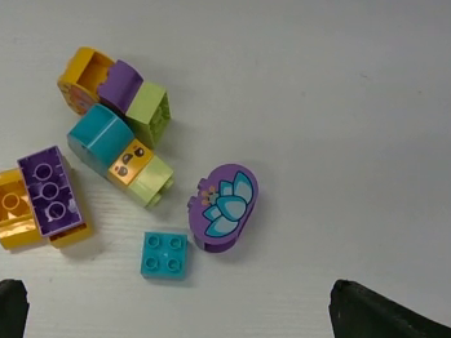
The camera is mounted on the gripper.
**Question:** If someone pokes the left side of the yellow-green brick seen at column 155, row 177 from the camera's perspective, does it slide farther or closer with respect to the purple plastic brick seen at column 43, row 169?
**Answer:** farther

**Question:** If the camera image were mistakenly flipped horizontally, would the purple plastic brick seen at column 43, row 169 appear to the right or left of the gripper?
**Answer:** right

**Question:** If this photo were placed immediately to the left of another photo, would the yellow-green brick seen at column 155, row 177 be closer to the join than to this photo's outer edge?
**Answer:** no

